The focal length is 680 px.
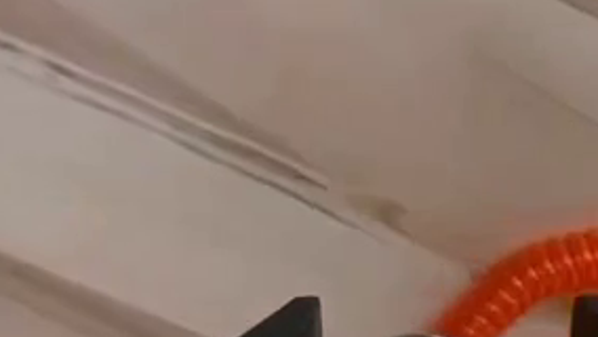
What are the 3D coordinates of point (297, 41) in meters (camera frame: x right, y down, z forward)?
(0.000, -0.022, 0.123)

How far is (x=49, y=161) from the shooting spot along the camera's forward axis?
0.142m

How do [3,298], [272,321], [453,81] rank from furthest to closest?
[3,298] > [453,81] > [272,321]

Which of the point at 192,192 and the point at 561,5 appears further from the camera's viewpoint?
the point at 192,192

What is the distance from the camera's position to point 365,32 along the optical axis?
0.119m

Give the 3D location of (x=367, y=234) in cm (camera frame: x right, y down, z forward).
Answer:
(1.3, 1.3, 13.1)

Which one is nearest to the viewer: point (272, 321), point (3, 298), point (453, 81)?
point (272, 321)

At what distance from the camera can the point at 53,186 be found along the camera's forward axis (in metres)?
0.143

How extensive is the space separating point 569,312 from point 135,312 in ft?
0.293

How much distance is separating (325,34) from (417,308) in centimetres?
5.6

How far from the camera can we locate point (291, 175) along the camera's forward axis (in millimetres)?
131

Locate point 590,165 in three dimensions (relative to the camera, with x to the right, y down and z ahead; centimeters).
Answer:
(5.2, -0.1, 11.7)

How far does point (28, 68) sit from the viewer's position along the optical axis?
0.446 feet

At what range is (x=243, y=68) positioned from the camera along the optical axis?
0.127m

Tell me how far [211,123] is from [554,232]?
0.220 ft

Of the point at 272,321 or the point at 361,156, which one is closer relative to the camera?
the point at 272,321

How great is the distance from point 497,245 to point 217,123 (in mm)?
57

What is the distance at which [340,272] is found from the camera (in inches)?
5.31

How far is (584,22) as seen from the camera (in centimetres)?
11.0

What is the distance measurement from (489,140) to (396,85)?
19 millimetres

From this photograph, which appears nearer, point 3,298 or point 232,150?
point 232,150

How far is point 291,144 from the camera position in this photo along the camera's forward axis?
0.129 m

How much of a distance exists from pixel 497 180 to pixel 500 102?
0.014 m
